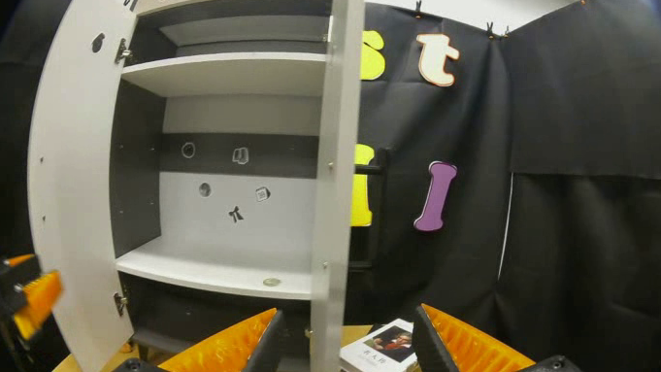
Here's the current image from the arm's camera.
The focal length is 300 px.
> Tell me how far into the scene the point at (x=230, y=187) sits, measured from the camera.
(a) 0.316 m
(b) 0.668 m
b
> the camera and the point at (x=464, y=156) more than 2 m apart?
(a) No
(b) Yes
a
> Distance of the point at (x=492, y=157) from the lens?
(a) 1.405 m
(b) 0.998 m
b
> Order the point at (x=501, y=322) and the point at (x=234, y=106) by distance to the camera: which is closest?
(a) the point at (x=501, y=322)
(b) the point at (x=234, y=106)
b
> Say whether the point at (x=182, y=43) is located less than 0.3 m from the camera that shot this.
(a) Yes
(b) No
b
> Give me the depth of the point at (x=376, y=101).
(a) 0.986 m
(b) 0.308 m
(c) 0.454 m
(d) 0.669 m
a
